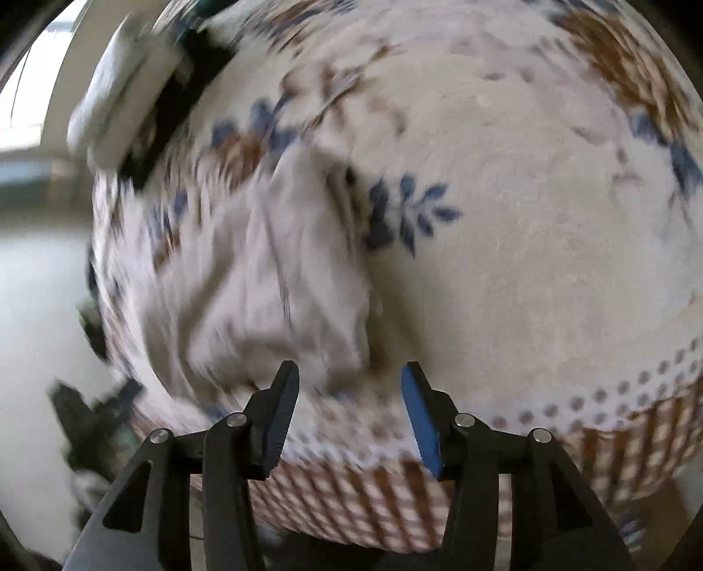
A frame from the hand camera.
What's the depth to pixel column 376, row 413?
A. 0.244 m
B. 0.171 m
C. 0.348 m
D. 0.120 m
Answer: B
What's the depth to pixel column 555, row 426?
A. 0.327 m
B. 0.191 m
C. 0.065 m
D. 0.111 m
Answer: D
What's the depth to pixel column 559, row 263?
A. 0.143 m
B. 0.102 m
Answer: B
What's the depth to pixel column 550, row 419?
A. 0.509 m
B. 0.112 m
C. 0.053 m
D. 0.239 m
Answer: B
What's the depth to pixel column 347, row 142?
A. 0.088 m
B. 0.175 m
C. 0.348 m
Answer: B
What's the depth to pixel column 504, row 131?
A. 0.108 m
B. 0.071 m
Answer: A
